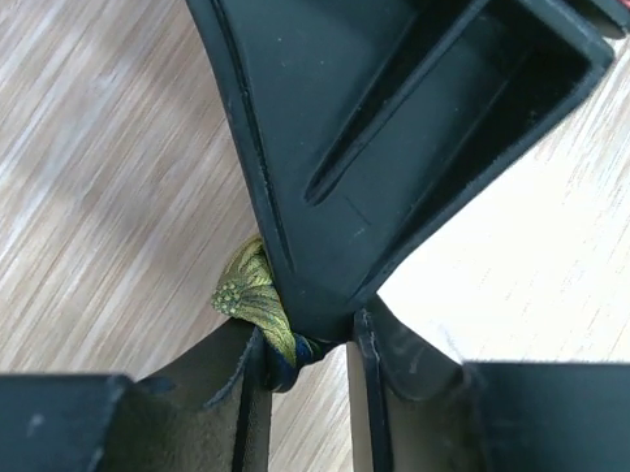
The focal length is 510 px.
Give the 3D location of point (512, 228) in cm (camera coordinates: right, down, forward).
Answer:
(7.2, -0.3, 18.6)

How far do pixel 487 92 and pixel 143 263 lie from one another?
0.411 feet

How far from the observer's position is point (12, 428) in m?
0.033

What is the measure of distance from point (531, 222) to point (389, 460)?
0.455 ft

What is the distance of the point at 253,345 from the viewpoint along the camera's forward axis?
97mm

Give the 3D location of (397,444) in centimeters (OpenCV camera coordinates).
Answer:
(1.1, 2.7, 6.6)

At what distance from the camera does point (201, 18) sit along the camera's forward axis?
0.240ft

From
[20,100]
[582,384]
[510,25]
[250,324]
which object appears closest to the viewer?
[582,384]

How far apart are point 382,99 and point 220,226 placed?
0.331 feet

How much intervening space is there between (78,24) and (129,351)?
11.1 centimetres

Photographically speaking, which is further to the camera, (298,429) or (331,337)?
(298,429)

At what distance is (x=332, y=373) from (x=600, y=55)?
0.133 m

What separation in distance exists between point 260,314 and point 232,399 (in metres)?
0.037

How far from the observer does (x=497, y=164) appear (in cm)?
8.8

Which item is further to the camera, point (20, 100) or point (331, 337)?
point (20, 100)

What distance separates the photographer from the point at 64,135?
170 millimetres

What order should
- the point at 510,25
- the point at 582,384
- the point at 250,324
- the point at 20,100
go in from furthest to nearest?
the point at 20,100 > the point at 250,324 > the point at 510,25 > the point at 582,384

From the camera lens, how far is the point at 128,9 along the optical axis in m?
0.173

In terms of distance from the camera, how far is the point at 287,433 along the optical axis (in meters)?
0.176

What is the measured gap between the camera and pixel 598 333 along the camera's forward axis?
0.619ft

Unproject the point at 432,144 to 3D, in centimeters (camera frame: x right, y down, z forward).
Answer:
(2.2, -1.7, 9.4)

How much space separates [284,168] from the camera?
0.307 feet
